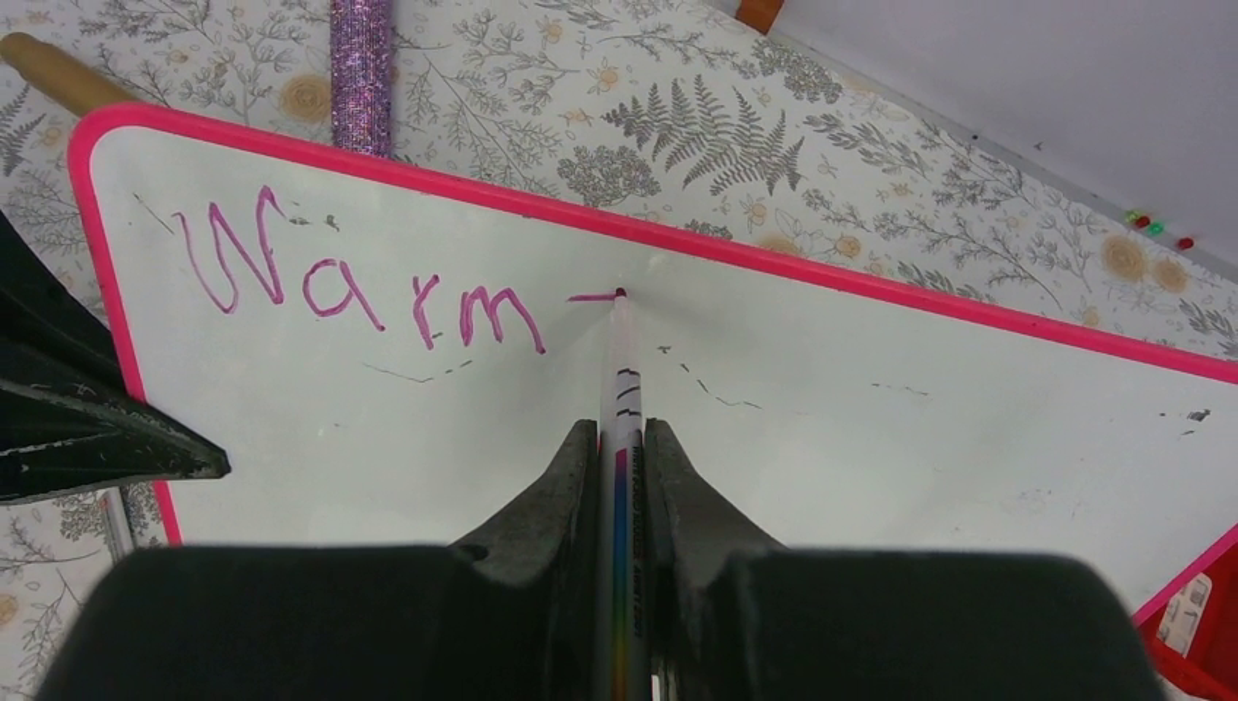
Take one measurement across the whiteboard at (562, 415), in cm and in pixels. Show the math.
Real size ≈ 41.7 cm
Opposite edges: (109, 309), (1199, 566)
Size in pixels = √((1199 − 109)² + (566 − 309)²) = 1120 px
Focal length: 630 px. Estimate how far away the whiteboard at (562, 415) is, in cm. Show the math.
Distance from the camera = focal length × real size ÷ size in pixels = 630 × 41.7 ÷ 1120 = 23.5 cm
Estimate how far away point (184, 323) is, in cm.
22.0
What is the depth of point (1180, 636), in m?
0.42
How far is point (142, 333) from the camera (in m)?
0.22
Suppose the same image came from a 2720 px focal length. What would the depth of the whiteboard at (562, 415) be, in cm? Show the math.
Distance from the camera = focal length × real size ÷ size in pixels = 2720 × 41.7 ÷ 1120 = 101.3 cm
